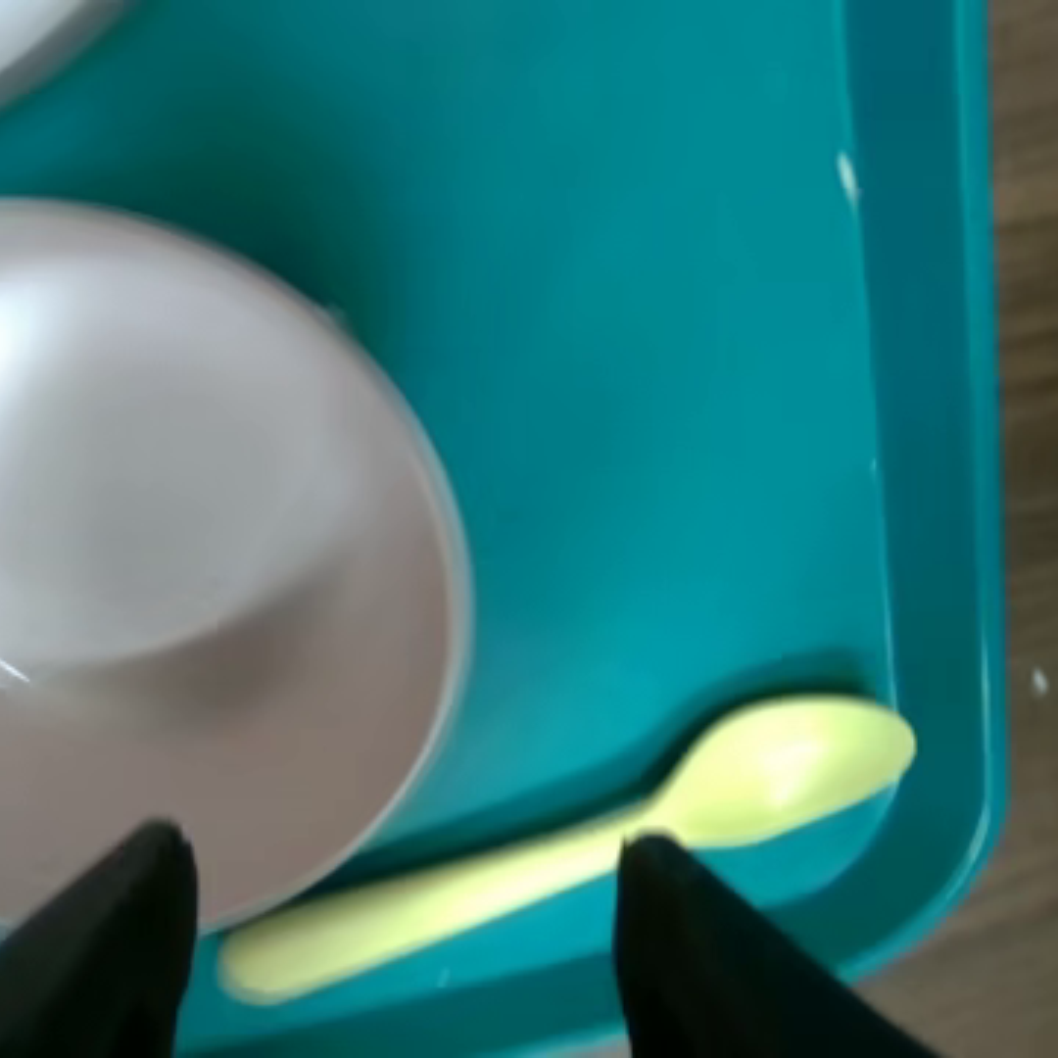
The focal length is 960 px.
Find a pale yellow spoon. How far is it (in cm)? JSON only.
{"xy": [806, 750], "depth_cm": 20.0}
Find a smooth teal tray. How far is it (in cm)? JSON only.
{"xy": [624, 207], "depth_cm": 17.0}
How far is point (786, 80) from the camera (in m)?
0.165
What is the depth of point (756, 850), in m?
0.225
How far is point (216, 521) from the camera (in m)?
0.184
